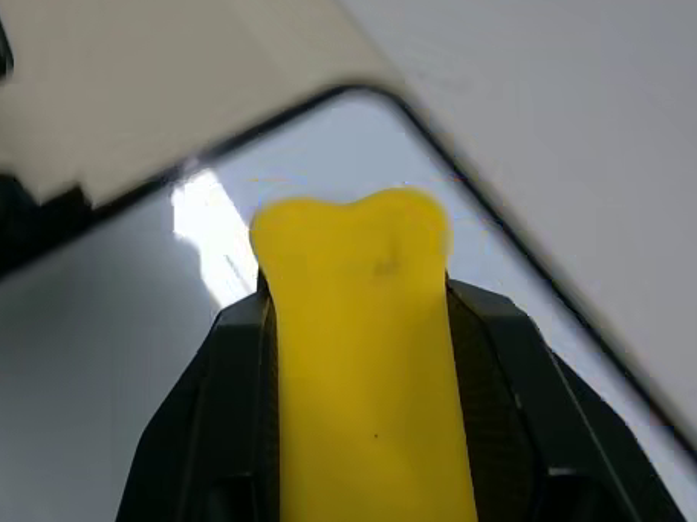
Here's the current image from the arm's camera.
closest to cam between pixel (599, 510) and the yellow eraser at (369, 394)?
That's pixel (599, 510).

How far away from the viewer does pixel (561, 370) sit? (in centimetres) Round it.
Estimated at 8 cm.

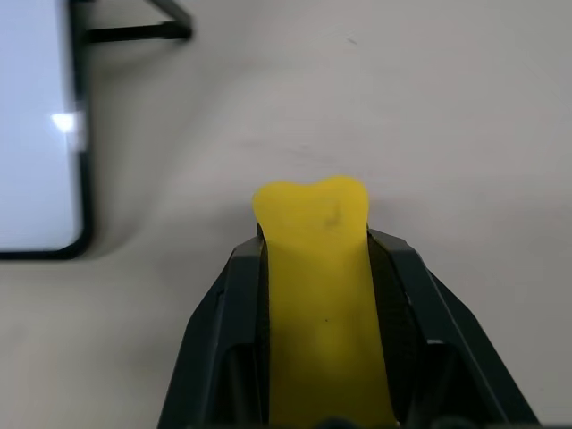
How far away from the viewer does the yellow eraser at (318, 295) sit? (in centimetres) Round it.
Estimated at 9 cm.

